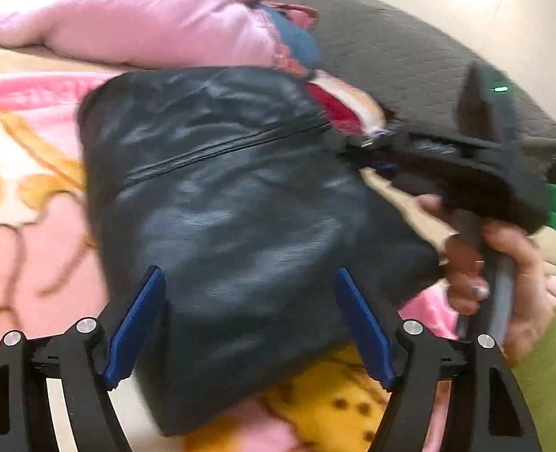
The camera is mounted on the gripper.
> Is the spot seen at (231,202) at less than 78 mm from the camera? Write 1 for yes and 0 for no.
0
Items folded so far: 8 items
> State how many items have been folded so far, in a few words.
8 items
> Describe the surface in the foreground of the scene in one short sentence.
The surface is covered with a soft-looking pink, yellow and white patterned cloth.
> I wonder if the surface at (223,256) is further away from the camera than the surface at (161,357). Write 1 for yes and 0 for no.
1
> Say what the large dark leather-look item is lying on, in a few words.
A pink and yellow patterned fabric.
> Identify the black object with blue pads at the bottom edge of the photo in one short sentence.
It is a pair of gripper fingers, black with blue pads.
